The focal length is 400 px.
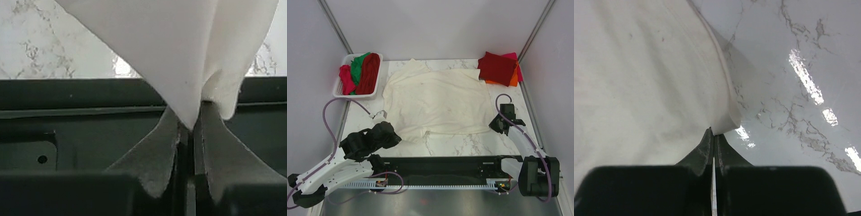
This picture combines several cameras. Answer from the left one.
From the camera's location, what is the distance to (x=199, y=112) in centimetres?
12.3

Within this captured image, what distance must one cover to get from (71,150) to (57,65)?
0.07 metres

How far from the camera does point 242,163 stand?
85mm

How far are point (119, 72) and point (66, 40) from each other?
0.05m

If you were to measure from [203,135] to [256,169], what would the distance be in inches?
0.97

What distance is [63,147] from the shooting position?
31.0 centimetres

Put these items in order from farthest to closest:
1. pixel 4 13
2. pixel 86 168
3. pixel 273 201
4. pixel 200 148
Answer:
pixel 86 168, pixel 4 13, pixel 200 148, pixel 273 201

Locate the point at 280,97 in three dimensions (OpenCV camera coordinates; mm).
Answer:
(129, -10, 364)

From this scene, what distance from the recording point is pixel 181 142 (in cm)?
10.0

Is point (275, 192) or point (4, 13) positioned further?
point (4, 13)

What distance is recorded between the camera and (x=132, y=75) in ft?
1.01

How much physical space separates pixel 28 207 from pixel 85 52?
260 mm

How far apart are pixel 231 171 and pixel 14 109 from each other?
238mm

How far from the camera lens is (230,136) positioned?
0.338 ft

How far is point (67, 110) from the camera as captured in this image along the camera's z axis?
0.999ft

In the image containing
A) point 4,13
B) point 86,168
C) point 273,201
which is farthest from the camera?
point 86,168

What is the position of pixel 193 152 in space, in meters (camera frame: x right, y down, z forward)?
(0.012, 0.010, 0.095)

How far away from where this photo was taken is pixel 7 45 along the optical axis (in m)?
0.27

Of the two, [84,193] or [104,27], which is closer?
[84,193]

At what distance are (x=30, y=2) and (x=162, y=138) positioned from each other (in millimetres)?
194

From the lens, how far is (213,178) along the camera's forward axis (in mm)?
76

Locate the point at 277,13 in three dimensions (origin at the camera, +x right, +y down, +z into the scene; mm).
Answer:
(115, -81, 326)

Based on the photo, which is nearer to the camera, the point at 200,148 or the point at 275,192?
the point at 275,192
